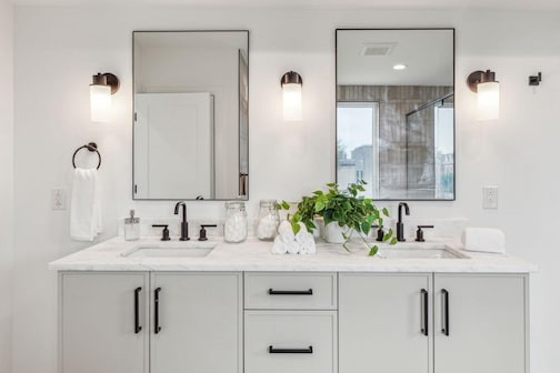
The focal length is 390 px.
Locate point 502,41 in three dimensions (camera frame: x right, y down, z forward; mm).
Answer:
(1248, -810, 2156)

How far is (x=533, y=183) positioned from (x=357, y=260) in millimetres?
1258

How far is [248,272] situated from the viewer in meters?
1.60

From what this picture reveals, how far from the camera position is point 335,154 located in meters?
2.19

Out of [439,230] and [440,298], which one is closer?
[440,298]

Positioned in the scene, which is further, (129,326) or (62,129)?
(62,129)

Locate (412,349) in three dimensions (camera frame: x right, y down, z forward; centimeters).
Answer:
(54, 66, 155)

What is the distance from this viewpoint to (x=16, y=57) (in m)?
2.25

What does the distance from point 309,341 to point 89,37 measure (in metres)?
2.01

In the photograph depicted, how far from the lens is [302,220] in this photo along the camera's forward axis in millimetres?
1911

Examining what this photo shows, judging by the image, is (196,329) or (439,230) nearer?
(196,329)

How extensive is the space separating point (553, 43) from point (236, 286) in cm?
216

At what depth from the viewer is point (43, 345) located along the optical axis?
7.33 ft

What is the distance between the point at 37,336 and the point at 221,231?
121 cm

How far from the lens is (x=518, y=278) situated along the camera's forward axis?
1527mm

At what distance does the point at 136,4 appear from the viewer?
2.21m

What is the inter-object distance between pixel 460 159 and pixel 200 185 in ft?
4.83

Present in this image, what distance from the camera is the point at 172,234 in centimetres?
222

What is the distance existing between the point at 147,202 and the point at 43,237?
2.02ft

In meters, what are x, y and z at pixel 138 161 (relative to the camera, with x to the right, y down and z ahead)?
(-0.79, -0.14, 2.22)

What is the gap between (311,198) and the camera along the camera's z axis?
78.7 inches
